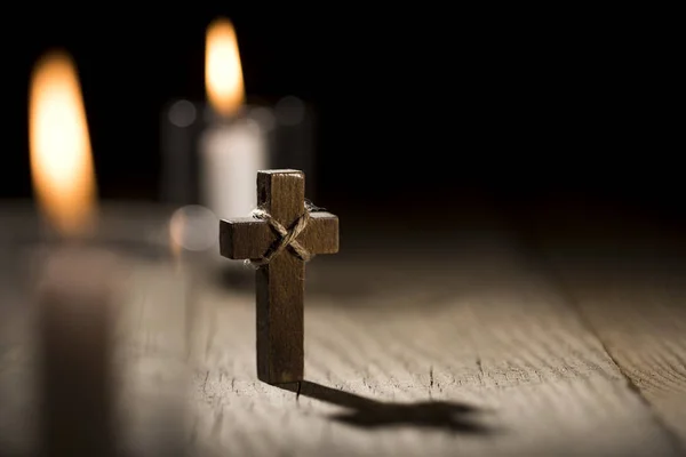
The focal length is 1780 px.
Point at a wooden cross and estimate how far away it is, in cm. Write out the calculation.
Location: (279, 266)
Opposite edges: (279, 383), (281, 170)
Size in pixels = √((281 - 279)² + (383 - 170)²) = 213 px
Real size ≈ 5.3 cm
Distance from the camera = focal length × real size / size in pixels = 1780 × 5.3 / 213 = 44.3 cm
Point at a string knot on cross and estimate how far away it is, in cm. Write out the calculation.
Location: (282, 237)
Opposite edges: (247, 261), (309, 221)
Size in pixels = √((309 - 247)² + (261 - 221)²) = 74 px
Real size ≈ 1.8 cm
Distance from the camera = focal length × real size / size in pixels = 1780 × 1.8 / 74 = 43.3 cm
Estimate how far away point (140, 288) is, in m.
0.55
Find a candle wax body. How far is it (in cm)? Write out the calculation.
Location: (231, 167)
Opposite edges: (226, 217), (236, 122)
Size in pixels = √((236 - 226)² + (217 - 122)²) = 96 px
Real size ≈ 3.1 cm
Distance from the camera = focal length × real size / size in pixels = 1780 × 3.1 / 96 = 57.5 cm
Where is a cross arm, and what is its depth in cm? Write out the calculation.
Location: (264, 237)
Opposite edges: (220, 240), (337, 232)
Size in pixels = √((337 - 220)² + (240 - 232)²) = 117 px
Real size ≈ 2.9 cm
Distance from the camera = focal length × real size / size in pixels = 1780 × 2.9 / 117 = 44.1 cm
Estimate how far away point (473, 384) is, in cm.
44.0
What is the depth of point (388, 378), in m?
0.45
